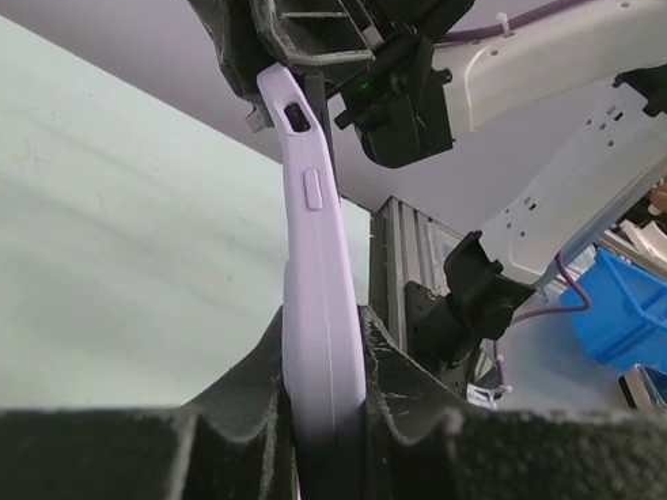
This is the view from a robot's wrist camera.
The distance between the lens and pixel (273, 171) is 73.0 cm.
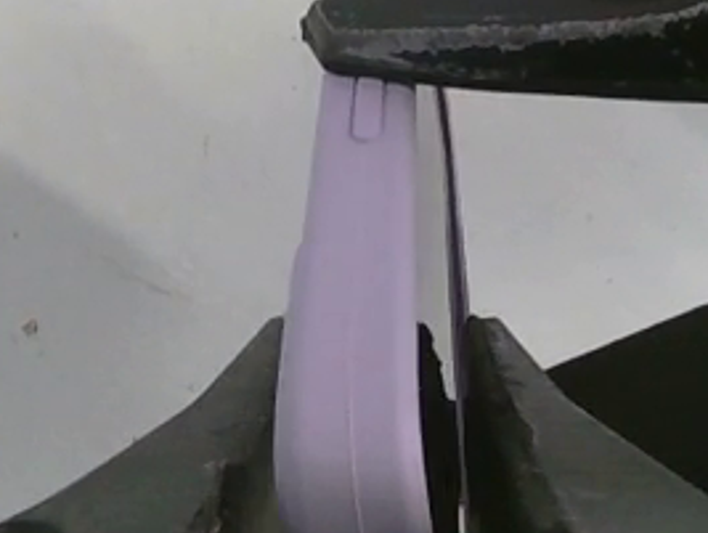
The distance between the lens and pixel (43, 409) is 27.3 cm.
